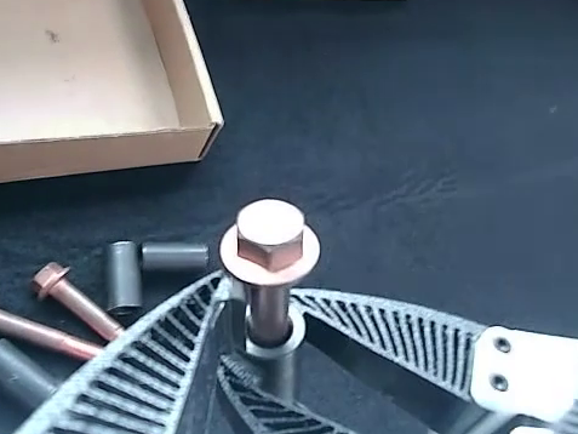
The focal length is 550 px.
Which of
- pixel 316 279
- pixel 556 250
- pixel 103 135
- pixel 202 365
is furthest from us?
pixel 556 250

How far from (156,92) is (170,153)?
0.127 ft

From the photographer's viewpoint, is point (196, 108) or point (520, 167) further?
point (520, 167)

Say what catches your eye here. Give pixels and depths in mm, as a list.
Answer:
- upright bolt (269, 241): 107 mm
- sleeve (273, 350): 131 mm

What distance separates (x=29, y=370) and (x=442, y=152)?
1.071 feet

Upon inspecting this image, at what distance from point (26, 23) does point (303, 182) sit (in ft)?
0.604

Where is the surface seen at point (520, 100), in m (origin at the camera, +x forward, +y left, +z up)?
(0.513, -0.216, 0.109)

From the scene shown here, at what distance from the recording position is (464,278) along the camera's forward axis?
387 mm

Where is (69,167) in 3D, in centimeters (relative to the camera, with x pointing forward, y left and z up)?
(27.3, 10.8, 2.4)

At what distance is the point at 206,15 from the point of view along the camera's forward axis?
0.386 meters

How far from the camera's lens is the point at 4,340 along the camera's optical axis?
0.238 metres

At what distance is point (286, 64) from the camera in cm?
40.2

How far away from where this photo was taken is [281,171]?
358 mm

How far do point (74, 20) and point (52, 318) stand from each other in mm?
168

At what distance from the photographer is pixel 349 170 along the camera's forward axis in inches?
15.14

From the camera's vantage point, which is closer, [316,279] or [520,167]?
[316,279]

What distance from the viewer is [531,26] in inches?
22.83

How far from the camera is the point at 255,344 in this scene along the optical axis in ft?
0.428
